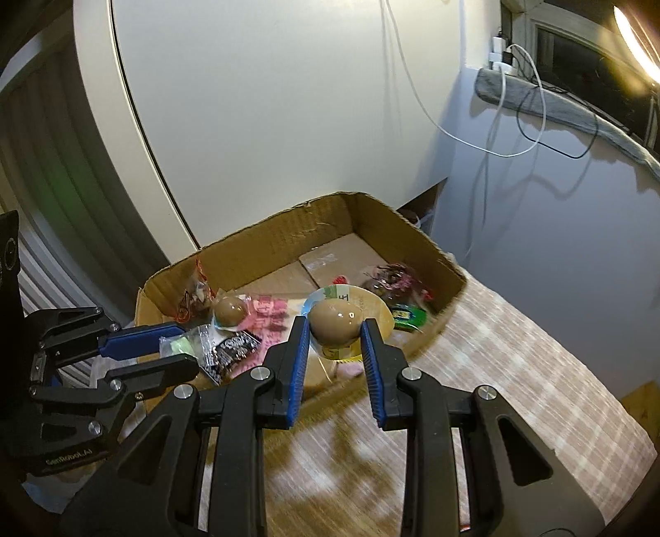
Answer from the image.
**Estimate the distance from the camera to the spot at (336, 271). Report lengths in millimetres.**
approx. 268 mm

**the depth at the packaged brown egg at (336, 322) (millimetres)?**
approx. 114 mm

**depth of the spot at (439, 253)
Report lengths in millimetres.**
approx. 195 mm

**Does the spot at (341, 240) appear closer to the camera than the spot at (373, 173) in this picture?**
yes

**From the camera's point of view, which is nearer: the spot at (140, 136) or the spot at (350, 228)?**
the spot at (140, 136)

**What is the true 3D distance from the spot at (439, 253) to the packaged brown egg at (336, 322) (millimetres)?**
approx. 122 mm

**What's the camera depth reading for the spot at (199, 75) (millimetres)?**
approx. 176 mm

